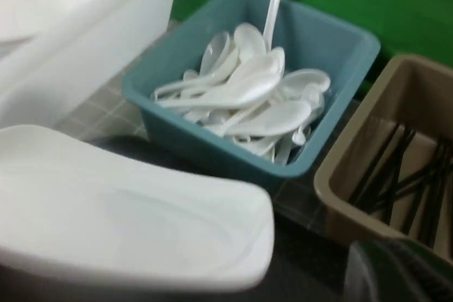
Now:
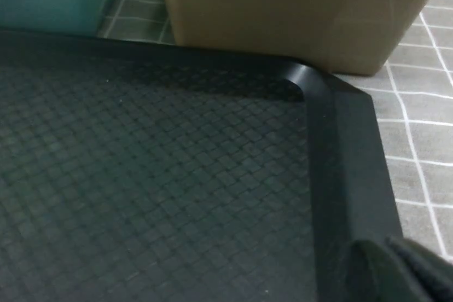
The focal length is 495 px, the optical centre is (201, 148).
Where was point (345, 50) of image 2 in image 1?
hidden
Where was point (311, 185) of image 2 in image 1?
out of view
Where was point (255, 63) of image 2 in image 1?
hidden
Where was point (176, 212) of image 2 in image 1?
out of view
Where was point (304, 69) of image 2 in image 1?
hidden
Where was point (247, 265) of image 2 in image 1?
out of view
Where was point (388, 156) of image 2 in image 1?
out of view
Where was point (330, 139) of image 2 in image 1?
out of view
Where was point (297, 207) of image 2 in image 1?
out of view
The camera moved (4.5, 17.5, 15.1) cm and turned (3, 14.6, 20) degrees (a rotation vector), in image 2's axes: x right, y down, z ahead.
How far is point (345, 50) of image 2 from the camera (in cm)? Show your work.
In image 1: hidden, so can't triangulate
Estimated depth: about 37.4 cm
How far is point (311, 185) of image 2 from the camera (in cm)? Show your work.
In image 1: out of view, so can't triangulate
Estimated depth: about 29.7 cm
